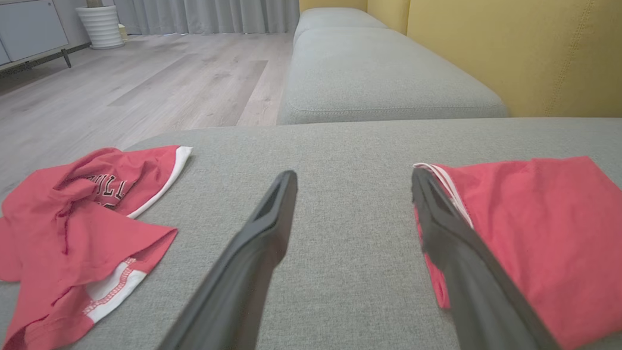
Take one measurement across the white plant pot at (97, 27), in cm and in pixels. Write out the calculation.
Actual size ≈ 27.6 cm
Edges: (86, 30), (117, 22)
Size in pixels = √((117 − 86)² + (30 − 22)²) = 32 px
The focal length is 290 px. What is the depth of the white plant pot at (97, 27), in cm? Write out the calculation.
Depth = focal length × actual size ÷ size in pixels = 290 × 27.6 ÷ 32 = 250.1 cm
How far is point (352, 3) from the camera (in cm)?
266.6
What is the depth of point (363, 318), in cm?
20.7
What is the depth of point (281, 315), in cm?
20.7
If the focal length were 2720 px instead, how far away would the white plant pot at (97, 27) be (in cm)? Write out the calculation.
Depth = focal length × actual size ÷ size in pixels = 2720 × 27.6 ÷ 32 = 2346.0 cm
